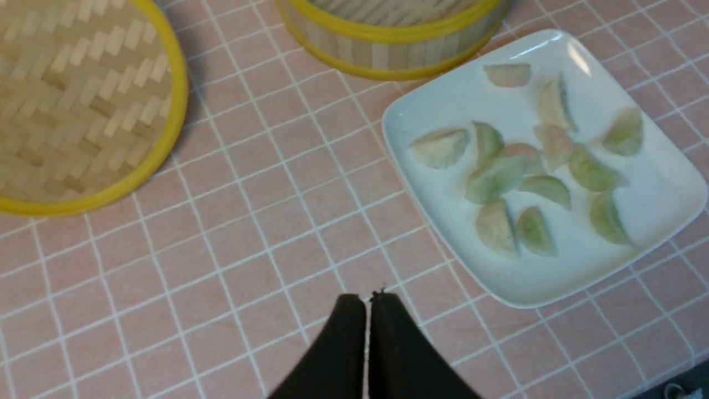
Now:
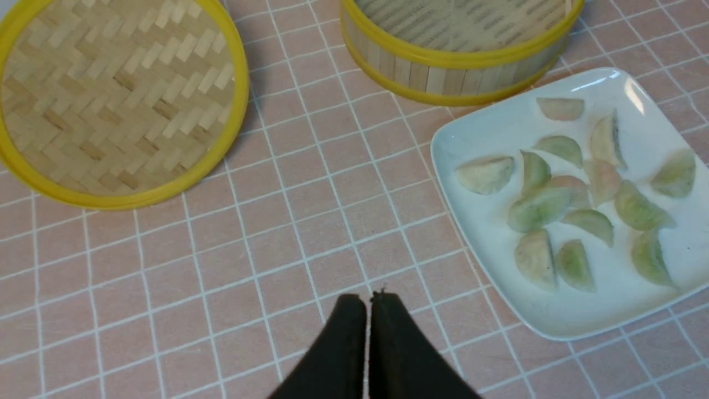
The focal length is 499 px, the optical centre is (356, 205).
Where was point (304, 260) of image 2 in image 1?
[268, 250]
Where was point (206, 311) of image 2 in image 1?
[172, 309]
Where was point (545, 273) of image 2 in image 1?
[506, 243]
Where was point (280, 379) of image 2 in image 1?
[256, 371]
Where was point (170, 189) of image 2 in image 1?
[119, 190]
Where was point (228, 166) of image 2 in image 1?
[177, 161]
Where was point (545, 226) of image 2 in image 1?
[502, 195]
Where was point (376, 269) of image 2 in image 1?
[341, 253]
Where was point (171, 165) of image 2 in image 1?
[117, 164]
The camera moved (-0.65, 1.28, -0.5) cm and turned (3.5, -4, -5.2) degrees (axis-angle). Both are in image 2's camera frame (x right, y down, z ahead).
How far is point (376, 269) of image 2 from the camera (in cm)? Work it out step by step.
Same point in image 1: (341, 253)
Lens distortion: small
Without the rotation = (341, 253) rotated by (-3.5, 4, 5.2) degrees = (370, 284)
Shift in y = 284 − 269 = 15 px
Pixels from centre = 284 − 205 = 79 px
Depth = (focal length × move down − pixels from centre × move ahead) ÷ shift = (499 × 1.28 − 79 × (-0.5)) ÷ 15 = (638.72 − (-39.5)) ÷ 15 = 678.22 ÷ 15 = 45.2 cm
